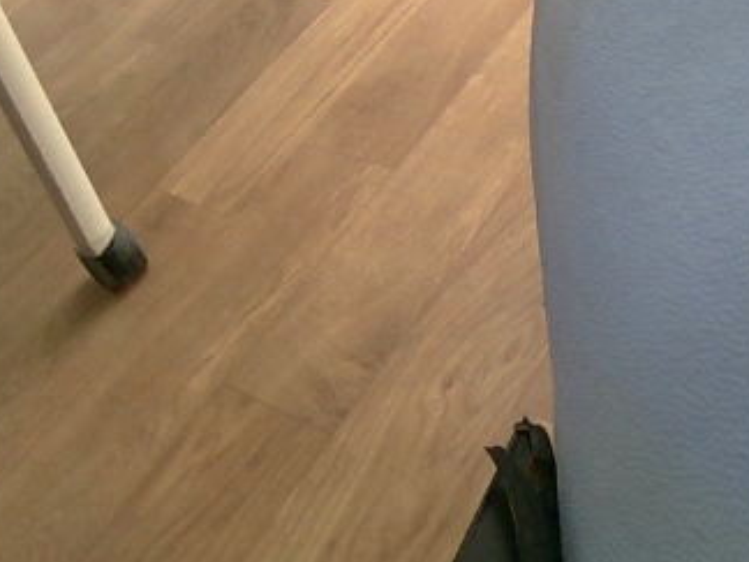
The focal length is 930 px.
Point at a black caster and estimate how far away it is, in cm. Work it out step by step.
Position in the image: (121, 264)
Endpoints: (95, 279), (138, 239)
Size in pixels = sqrt((138 - 95)**2 + (279 - 239)**2) = 59 px
Real size ~ 4.7 cm
Distance = focal length * real size / size in pixels = 930 * 4.7 / 59 = 74.1 cm
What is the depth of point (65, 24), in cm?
110.8
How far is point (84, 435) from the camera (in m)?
0.701
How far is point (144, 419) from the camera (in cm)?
70.0
